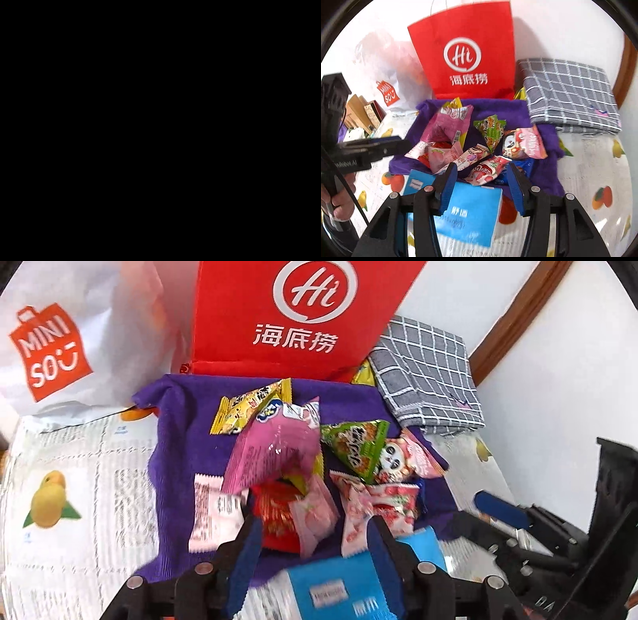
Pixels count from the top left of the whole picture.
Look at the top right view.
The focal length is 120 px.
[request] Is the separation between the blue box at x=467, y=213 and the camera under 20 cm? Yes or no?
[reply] yes
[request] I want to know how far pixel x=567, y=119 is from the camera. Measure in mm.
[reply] roughly 203 mm
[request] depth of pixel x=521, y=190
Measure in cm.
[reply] roughly 7.4 cm
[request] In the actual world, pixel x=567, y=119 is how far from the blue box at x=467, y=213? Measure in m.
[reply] roughly 0.243 m
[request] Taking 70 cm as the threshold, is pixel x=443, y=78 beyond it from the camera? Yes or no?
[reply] no
